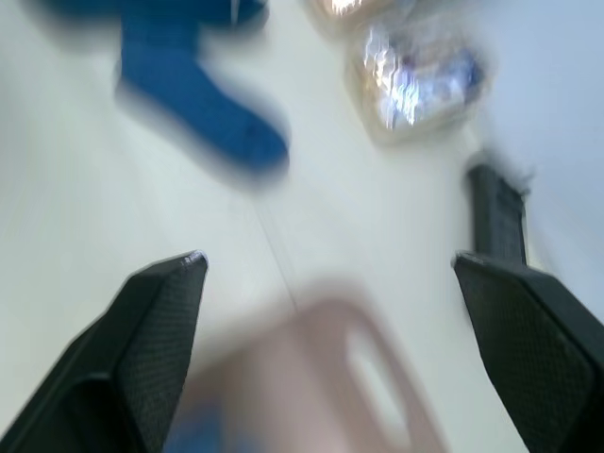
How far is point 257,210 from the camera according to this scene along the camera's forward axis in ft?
0.96

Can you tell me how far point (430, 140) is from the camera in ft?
1.39

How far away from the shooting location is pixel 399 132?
0.40 metres

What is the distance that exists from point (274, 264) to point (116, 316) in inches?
8.89

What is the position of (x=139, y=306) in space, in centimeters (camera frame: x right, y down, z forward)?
(-2.9, 1.4, 6.6)

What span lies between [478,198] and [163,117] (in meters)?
0.33

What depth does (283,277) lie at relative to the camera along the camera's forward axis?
11.38 inches

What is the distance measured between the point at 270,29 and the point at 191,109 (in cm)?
12.3

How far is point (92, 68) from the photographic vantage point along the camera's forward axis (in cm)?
25.4

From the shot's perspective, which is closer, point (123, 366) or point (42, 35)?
point (123, 366)

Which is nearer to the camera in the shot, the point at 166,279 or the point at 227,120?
the point at 166,279

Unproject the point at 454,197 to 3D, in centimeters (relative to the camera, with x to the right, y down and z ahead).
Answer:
(17.7, -3.3, 42.6)

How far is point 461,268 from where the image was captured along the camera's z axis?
100mm

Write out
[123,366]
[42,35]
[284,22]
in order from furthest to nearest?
[284,22] → [42,35] → [123,366]

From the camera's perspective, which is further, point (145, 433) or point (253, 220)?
point (253, 220)

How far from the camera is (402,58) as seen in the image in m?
0.38

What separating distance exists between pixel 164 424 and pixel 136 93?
0.26 metres

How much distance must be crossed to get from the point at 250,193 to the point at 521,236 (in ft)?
1.06

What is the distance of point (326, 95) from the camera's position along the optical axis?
0.36m

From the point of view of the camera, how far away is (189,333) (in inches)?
3.42

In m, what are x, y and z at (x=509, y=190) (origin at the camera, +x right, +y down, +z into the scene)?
(0.244, -0.043, 0.430)

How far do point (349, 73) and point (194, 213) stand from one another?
0.750ft

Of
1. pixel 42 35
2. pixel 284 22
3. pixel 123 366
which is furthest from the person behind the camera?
pixel 284 22
